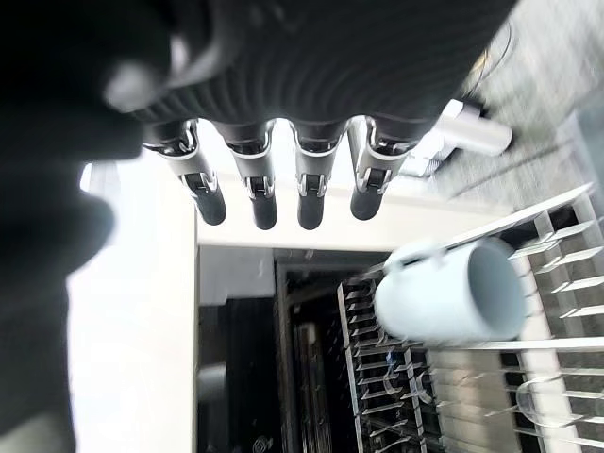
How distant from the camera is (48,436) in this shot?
5.35 inches

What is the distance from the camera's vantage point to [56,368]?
88 mm

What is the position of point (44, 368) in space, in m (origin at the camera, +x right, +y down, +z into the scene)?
(-0.067, 0.035, 0.083)

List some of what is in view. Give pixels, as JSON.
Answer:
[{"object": "pale mug", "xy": [453, 293]}]

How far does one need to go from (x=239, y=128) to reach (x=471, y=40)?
0.054 meters

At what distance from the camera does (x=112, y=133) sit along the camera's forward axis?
62 mm

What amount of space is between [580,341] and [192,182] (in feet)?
0.845

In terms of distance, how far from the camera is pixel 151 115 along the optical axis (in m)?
0.065

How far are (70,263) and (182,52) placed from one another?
46 mm

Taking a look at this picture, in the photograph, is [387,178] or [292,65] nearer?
[292,65]

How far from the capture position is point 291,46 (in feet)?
0.155

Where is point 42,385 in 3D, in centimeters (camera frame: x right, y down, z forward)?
(-7.2, 4.3, 8.8)

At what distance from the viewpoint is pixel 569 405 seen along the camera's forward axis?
24.5 cm

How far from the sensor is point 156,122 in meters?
0.069

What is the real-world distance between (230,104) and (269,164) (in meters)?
0.069

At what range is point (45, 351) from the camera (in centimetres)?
8.0

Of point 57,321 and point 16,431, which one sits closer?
point 57,321

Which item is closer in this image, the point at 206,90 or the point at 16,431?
the point at 206,90
